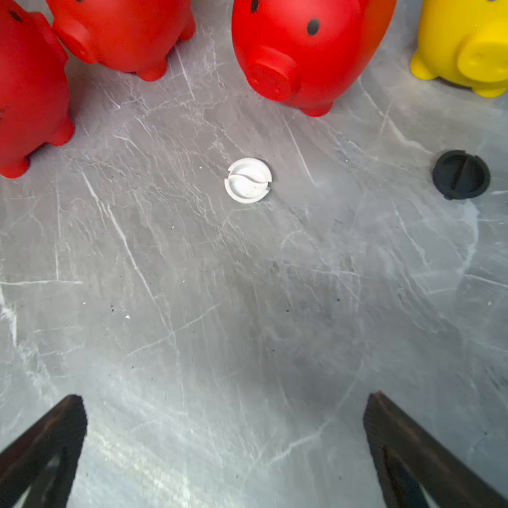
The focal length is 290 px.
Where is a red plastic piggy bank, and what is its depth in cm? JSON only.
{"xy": [305, 45], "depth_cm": 16.5}
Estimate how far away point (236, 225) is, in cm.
21.8
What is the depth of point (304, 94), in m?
0.190
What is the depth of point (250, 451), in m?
0.177
